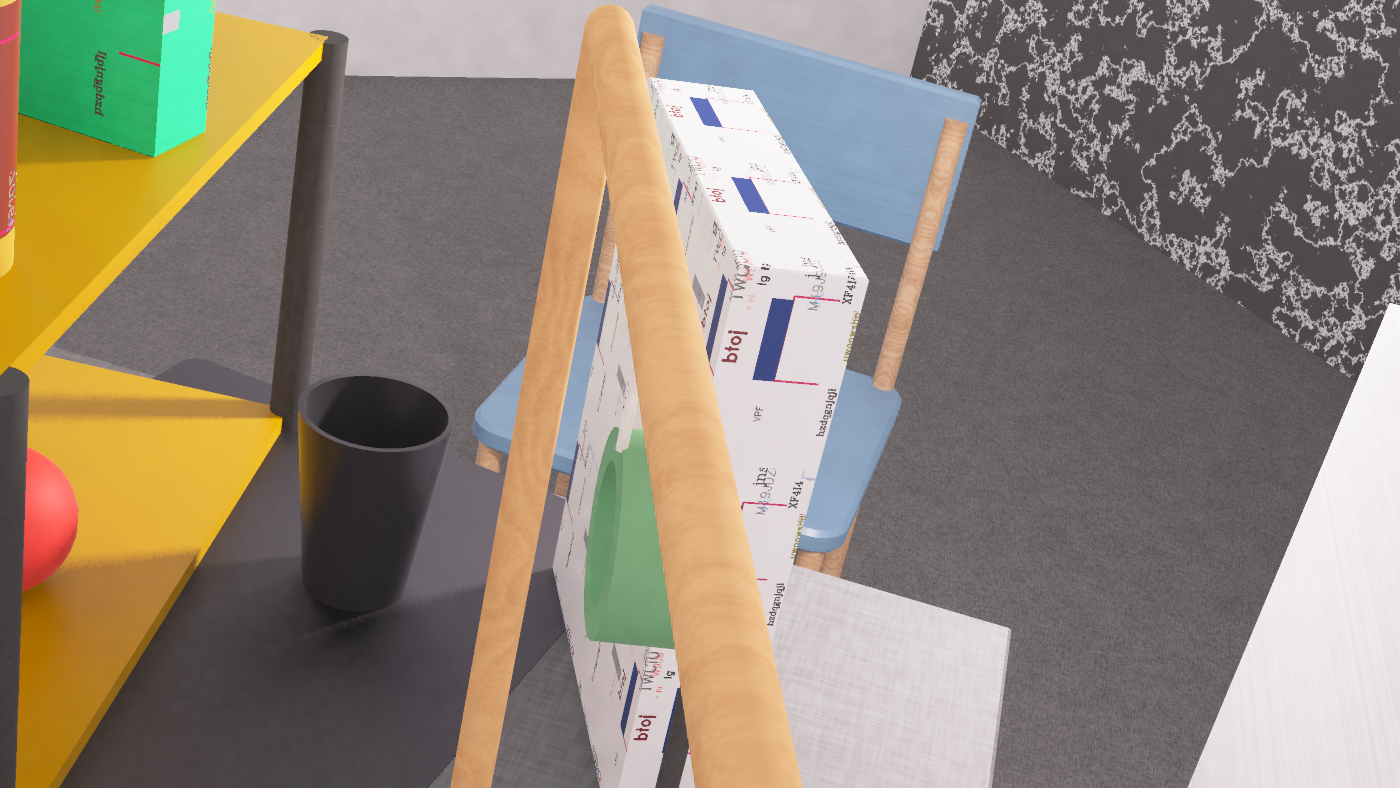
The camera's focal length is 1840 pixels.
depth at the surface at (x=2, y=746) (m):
0.64
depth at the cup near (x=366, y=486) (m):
0.84
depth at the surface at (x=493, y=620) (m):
0.60
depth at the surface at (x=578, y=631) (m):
0.88
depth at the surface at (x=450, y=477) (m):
1.01
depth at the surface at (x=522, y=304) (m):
3.38
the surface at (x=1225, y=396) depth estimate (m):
3.65
